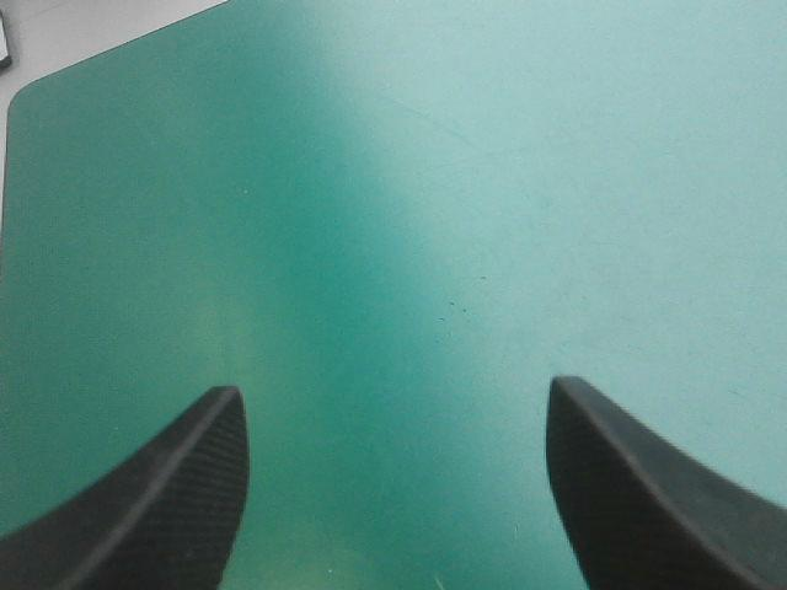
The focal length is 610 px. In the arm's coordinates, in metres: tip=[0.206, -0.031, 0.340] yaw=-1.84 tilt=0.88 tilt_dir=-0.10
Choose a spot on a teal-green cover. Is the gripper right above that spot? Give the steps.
Teal-green cover: at (394, 186)
Going straight down, the gripper lands at: (492, 538)
Offset right in the image ≈ -0.051 m
Offset up in the image ≈ 0.260 m
Image right, in the arm's axes = (cos(yaw), sin(yaw)) = (cos(-1.84), sin(-1.84)) = (-0.266, -0.964)
Image up, in the arm's axes = (-sin(yaw), cos(yaw)) = (0.964, -0.266)
Move = offset right · image right + offset up · image up = -0.051 · (-0.266, -0.964) + 0.260 · (0.964, -0.266) = (0.264, -0.020) m
Target = tip + move = (0.206, -0.031) + (0.264, -0.020) = (0.470, -0.051) m
Length of the move = √(0.264² + (-0.020)²) = 0.265 m
Lined up (within 0.02 m)? 0.265 ≥ 0.02, so no
